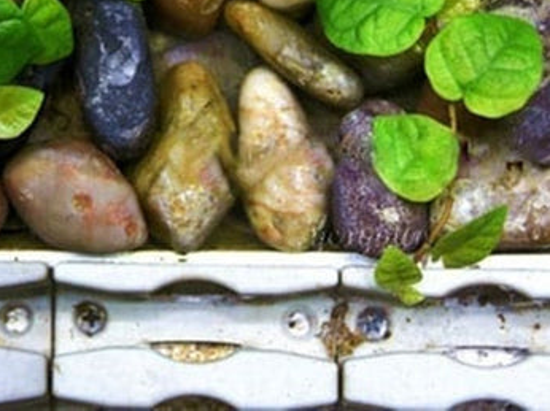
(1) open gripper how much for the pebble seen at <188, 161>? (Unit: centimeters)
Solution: roughly 2.0 centimetres
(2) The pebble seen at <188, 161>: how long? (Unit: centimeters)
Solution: roughly 4.3 centimetres
